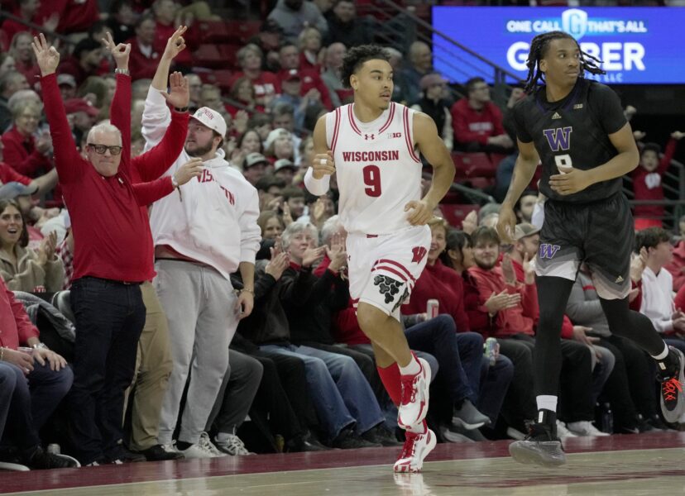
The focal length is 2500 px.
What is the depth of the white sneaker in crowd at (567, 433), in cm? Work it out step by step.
Edges: (557, 419), (574, 437)
Physical span ≈ 19.3 cm
Span in pixels = √((574 - 557)² + (437 - 419)²) = 25 px
Depth = focal length · physical span / span in pixels = 2500 · 19.3 / 25 = 1930.0 cm
